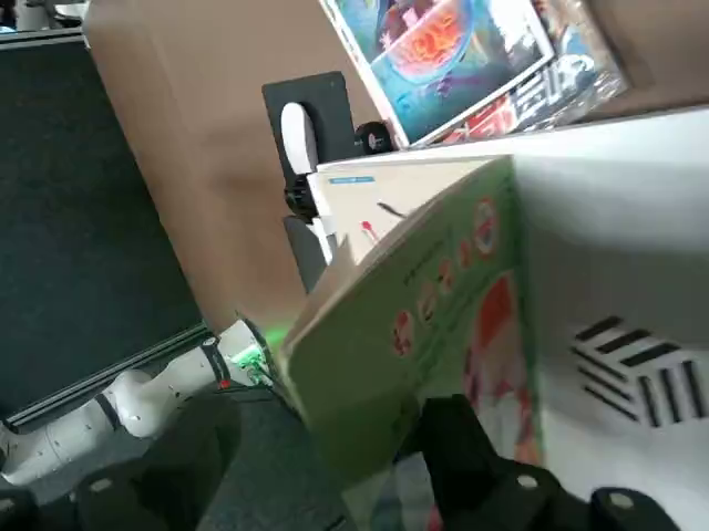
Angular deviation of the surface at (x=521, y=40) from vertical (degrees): 83
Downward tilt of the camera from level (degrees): 29
